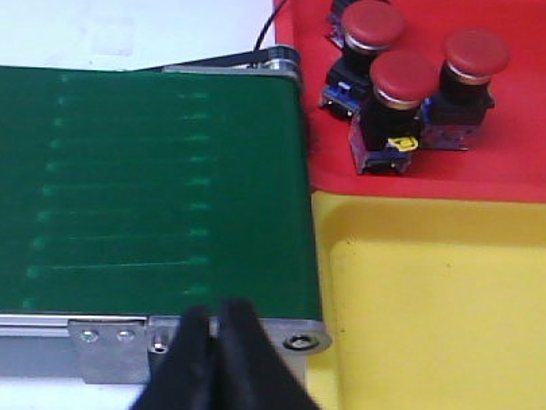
What is the distance between the camera and point 236,201? 32cm.
How far is the yellow tray @ 487,367 from me, looking through this camera? 37cm.
is point 519,344 further away than 90cm from cam
True or false? False.
Determine whether point 93,73 or point 282,2 is closer to the camera. Point 93,73.
I need to know if point 123,333 is closer than 20cm to the camera. True or false? False.
